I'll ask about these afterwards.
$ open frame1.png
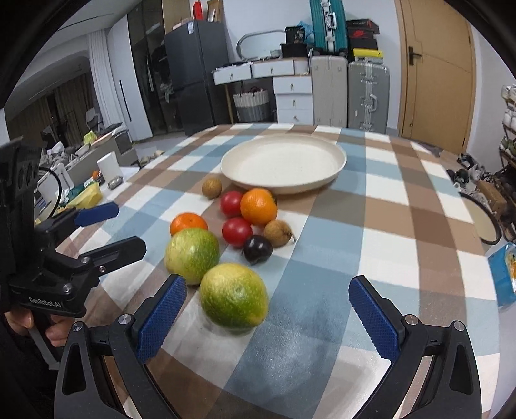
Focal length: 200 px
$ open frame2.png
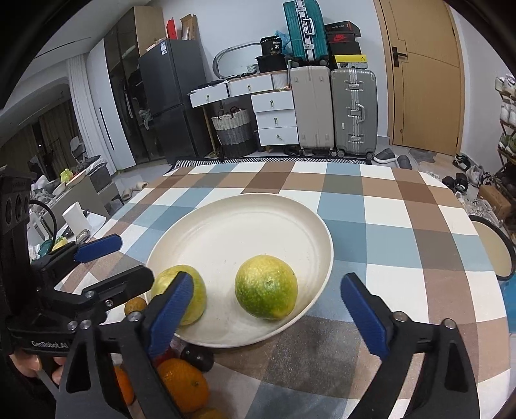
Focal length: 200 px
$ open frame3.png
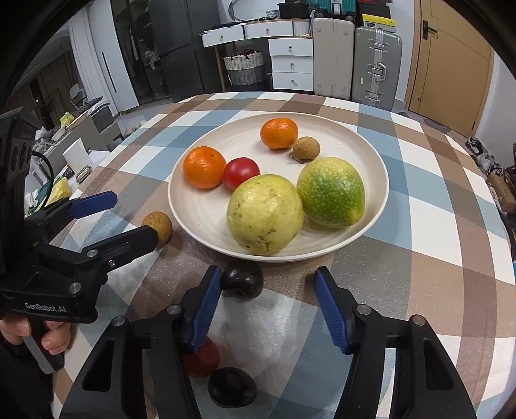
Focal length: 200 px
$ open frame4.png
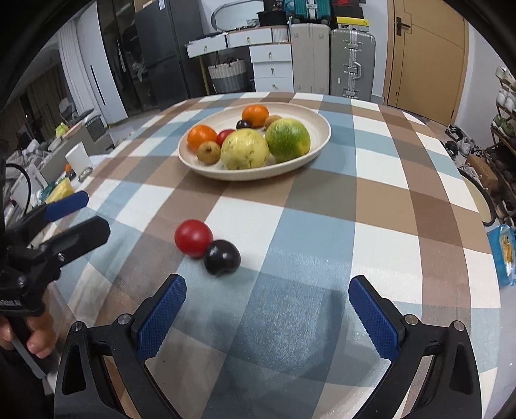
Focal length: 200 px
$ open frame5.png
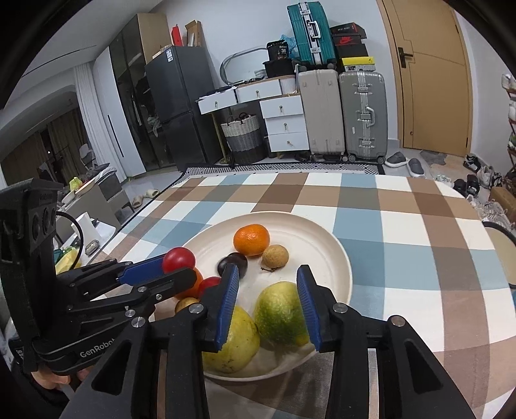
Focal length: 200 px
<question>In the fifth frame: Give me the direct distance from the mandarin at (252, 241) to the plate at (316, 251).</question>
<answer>around 0.078 meters</answer>
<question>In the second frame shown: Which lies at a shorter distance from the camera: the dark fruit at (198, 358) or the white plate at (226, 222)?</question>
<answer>the dark fruit</answer>
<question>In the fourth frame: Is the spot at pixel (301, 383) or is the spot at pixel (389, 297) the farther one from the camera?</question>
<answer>the spot at pixel (389, 297)</answer>
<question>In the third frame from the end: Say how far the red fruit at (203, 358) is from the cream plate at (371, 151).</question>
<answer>around 0.236 meters</answer>
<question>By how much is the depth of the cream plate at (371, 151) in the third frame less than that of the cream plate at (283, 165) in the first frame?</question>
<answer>0.176 meters</answer>
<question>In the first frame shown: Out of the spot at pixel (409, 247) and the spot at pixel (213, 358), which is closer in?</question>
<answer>the spot at pixel (213, 358)</answer>
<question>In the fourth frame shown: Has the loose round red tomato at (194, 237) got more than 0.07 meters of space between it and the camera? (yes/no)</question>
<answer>yes</answer>
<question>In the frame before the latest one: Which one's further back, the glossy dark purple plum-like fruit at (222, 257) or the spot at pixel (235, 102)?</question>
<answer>the spot at pixel (235, 102)</answer>
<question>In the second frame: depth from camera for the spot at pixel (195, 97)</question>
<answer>around 1.662 meters</answer>
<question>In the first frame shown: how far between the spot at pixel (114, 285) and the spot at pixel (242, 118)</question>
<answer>around 2.271 meters</answer>
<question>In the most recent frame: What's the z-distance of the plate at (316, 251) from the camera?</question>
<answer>around 0.230 meters</answer>
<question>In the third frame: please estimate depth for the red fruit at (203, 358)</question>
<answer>around 0.092 meters</answer>
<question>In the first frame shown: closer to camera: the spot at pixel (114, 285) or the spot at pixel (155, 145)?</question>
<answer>the spot at pixel (114, 285)</answer>
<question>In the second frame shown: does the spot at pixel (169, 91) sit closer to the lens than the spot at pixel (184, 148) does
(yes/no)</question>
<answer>yes</answer>
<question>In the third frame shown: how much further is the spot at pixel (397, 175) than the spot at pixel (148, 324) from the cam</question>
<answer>around 0.136 meters</answer>
